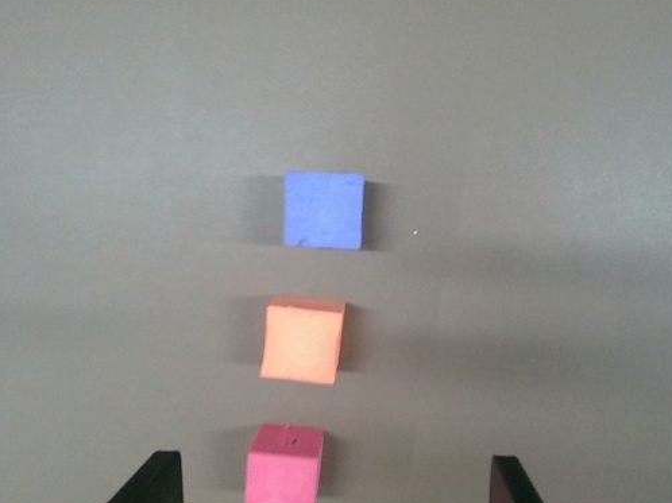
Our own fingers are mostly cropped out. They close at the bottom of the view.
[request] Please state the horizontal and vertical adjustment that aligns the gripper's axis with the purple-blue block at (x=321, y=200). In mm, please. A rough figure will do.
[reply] left 28, up 109
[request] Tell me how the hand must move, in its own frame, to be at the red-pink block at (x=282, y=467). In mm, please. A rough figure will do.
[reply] left 65, down 116, forward 272
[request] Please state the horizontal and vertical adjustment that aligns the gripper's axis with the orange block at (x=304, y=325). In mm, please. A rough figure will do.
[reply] left 44, up 8
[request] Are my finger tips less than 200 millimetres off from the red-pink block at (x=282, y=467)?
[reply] nope
